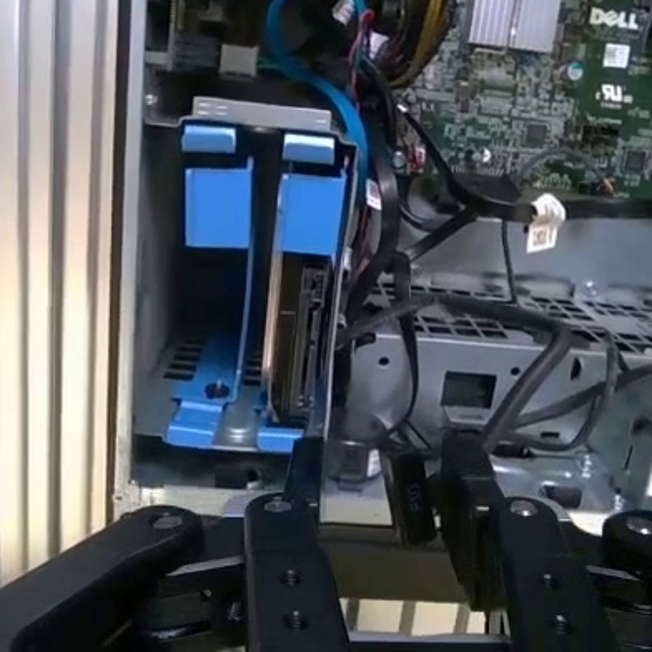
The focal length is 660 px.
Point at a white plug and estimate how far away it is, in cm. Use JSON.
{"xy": [543, 212], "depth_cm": 23.9}
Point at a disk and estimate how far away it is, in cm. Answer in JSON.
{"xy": [293, 336], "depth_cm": 23.2}
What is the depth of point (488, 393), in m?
0.302
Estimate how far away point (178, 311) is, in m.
0.327
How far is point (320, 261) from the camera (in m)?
0.226
